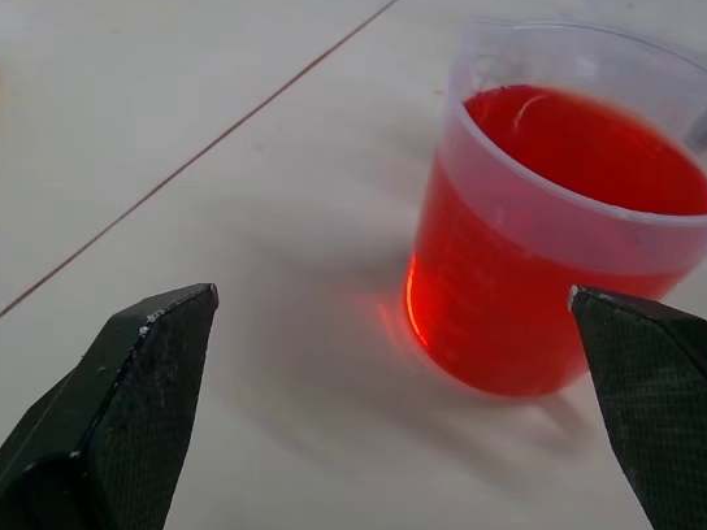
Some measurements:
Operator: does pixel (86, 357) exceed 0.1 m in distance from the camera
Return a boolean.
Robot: false
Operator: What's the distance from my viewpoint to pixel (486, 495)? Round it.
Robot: 16 cm, roughly.
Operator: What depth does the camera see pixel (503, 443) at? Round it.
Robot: About 17 cm from the camera.
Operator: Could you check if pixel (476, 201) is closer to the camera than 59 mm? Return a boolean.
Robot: false
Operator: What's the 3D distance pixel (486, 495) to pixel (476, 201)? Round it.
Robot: About 9 cm.
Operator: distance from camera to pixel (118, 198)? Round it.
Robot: 23 cm or so.
